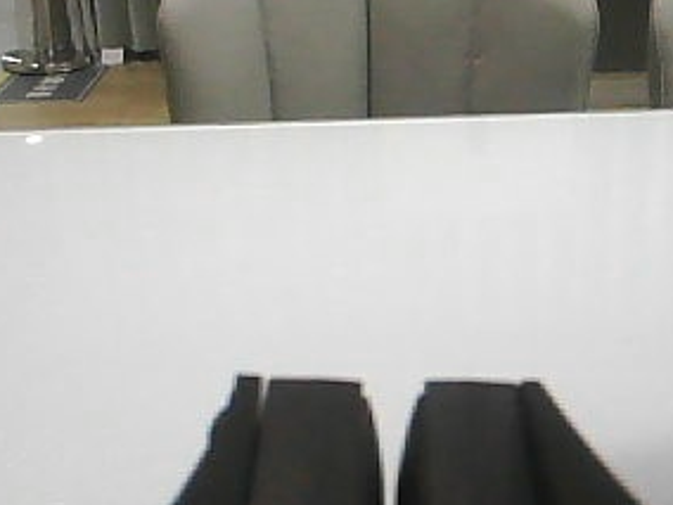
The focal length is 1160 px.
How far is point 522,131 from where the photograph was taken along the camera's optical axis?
85.2cm

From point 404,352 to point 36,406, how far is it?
0.547 feet

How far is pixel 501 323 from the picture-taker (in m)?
0.576

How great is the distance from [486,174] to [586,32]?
0.543 m

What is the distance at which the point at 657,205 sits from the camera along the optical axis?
71.3 cm

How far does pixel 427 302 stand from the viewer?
598 millimetres

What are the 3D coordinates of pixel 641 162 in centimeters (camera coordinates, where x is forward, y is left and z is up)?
(78.6, -20.9, 6.2)

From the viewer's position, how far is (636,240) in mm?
661

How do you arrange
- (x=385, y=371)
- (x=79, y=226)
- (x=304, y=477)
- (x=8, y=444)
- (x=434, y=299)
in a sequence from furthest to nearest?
(x=79, y=226), (x=434, y=299), (x=385, y=371), (x=8, y=444), (x=304, y=477)

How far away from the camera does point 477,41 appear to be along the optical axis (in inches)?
52.32

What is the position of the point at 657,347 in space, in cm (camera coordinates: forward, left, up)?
(54.6, -15.2, -4.5)

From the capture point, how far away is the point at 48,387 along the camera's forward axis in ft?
1.752

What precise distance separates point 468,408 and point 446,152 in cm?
71.2

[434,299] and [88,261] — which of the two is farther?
[88,261]

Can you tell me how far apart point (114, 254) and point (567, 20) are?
743 mm

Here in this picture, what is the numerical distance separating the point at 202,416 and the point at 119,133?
1.356 feet

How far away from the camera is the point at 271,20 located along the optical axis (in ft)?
4.395

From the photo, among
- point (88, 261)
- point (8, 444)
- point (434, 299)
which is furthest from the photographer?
point (88, 261)

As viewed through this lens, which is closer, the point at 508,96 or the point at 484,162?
the point at 484,162

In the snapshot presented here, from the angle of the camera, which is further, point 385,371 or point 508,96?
point 508,96

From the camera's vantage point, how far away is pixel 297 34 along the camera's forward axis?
1.352m

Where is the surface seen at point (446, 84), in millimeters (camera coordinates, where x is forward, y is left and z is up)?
(1358, -130, 199)

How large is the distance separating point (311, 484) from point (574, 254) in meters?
0.568
